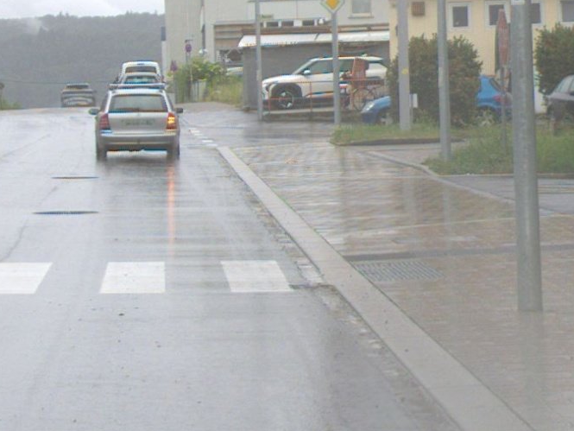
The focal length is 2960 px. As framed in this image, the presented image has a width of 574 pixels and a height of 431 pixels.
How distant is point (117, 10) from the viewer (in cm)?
1956

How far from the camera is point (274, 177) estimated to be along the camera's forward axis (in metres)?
19.6

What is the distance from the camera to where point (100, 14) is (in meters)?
19.5

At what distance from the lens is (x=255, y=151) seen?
19471mm

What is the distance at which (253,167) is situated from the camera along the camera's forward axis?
1957cm

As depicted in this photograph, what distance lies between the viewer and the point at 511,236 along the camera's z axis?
28005 millimetres

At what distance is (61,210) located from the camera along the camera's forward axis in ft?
63.6

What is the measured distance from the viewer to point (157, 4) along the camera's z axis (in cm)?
1948

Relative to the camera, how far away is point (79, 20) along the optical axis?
64.3 feet
